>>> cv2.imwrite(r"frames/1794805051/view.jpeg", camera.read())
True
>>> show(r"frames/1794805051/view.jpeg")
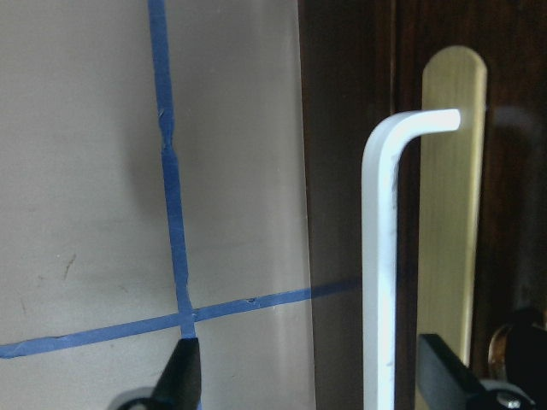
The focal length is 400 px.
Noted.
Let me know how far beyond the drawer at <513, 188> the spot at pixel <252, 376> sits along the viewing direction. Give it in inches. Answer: 7
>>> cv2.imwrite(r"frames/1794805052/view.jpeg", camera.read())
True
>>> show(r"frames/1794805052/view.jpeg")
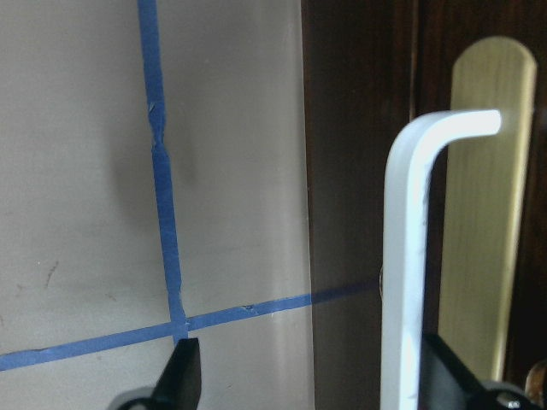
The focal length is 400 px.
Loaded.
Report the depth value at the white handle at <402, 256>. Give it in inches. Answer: 5
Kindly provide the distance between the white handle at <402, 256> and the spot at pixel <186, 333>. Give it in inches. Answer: 8
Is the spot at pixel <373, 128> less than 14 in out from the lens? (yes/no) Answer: Yes
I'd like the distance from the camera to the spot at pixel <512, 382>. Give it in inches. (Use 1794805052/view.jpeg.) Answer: 5
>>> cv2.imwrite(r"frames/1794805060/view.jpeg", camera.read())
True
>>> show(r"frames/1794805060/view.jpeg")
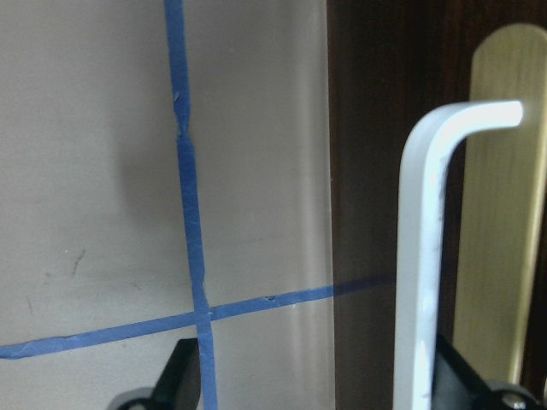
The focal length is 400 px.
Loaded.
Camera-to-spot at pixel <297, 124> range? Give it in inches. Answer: 10
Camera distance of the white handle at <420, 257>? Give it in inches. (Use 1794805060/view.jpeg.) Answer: 5
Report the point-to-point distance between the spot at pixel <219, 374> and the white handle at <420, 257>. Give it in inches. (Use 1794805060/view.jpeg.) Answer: 8
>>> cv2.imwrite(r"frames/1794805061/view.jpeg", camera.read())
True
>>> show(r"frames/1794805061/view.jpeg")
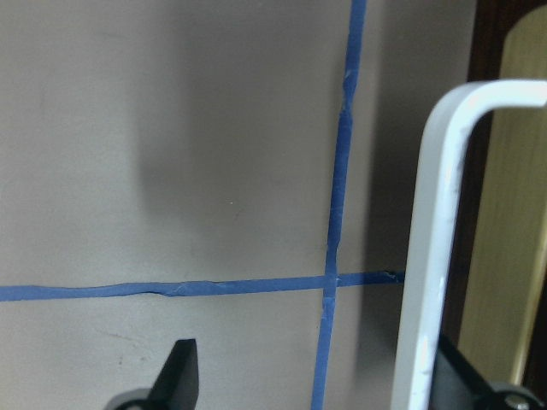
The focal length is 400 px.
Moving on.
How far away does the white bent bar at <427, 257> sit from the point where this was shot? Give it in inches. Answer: 6
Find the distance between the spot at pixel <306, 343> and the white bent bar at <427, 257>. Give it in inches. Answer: 7
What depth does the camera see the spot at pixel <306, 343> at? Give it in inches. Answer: 12
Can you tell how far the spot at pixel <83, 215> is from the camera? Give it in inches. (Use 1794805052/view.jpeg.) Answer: 9
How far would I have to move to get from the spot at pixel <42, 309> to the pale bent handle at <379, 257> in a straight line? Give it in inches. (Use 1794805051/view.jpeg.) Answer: 9
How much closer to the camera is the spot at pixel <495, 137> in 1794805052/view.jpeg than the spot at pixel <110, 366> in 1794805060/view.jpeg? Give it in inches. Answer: 6
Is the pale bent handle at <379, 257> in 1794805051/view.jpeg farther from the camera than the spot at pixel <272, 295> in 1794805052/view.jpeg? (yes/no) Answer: No
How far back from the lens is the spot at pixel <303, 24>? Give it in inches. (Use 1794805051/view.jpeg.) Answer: 10
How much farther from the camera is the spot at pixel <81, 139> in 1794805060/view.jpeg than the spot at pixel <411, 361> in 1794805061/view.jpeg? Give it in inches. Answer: 3
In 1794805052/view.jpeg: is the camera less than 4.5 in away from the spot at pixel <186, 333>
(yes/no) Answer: No
